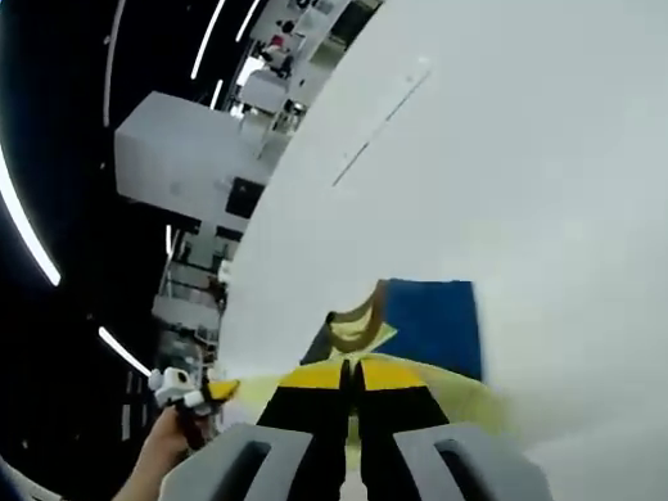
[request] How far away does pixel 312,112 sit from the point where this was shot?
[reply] Roughly 90.2 cm.
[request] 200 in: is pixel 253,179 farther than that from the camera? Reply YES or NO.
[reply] NO
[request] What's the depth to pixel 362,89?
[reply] Somewhere near 53.2 cm.
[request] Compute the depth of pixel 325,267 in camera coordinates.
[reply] That's 46.2 cm.
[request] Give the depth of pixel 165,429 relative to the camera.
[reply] It's roughly 31.9 cm from the lens.
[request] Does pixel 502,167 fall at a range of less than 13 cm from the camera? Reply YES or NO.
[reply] NO
